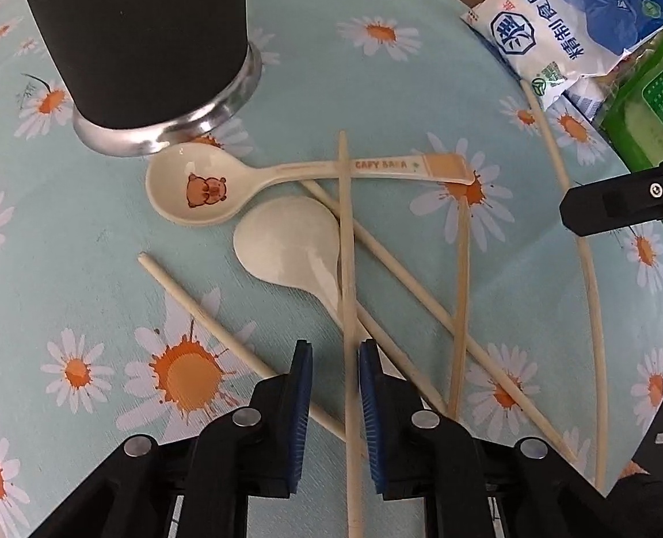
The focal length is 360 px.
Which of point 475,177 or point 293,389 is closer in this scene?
point 293,389

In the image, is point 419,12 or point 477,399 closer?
point 477,399

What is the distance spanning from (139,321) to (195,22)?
126 mm

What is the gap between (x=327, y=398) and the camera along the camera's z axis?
129 millimetres

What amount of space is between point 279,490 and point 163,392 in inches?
3.09

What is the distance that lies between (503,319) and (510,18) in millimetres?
224

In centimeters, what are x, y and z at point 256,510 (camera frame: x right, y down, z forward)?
(-2.9, 9.1, 11.0)

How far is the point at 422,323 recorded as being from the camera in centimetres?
14.3

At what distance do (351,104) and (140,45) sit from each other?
0.114 metres

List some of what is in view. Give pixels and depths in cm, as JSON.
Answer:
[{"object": "blue-and-white bag", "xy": [572, 11], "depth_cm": 16.8}, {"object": "daisy tablecloth", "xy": [49, 236], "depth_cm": 13.4}, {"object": "bear-print spoon", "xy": [221, 183], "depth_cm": 15.1}, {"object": "plain cream spoon", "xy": [290, 242], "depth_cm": 13.8}]

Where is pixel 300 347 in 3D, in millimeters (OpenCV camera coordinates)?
(-11, 27, 118)

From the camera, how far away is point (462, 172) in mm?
165

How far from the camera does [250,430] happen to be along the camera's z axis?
0.073 m

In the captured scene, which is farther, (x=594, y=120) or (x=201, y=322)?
(x=594, y=120)

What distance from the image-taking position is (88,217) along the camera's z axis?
0.458 ft

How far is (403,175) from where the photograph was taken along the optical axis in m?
0.156

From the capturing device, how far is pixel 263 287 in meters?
0.140

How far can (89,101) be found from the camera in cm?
12.8
